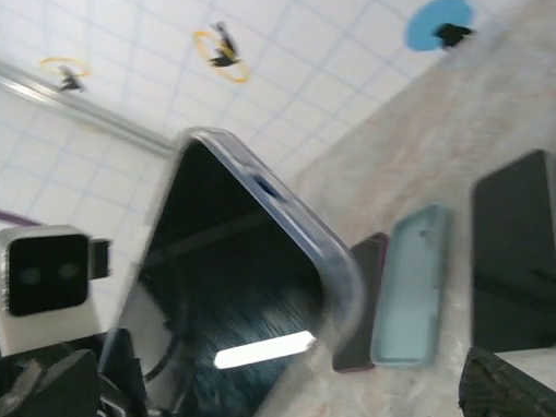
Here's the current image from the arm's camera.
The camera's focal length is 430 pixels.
the spot at <253, 304> depth (from camera) (cm) = 11
the spot at <470, 54> camera distance (cm) = 47
direct distance the maroon phone at pixel <364, 337>–the teal case at pixel <410, 286> (cm) = 7
Distance (the spot at <253, 304>, the black phone at pixel <517, 253>) (cm) = 25
the black phone at pixel <517, 253> camera depth (cm) = 30
distance from camera to the spot at <37, 57> (cm) = 78
the spot at <524, 206> / the spot at <342, 61> distance (cm) = 37
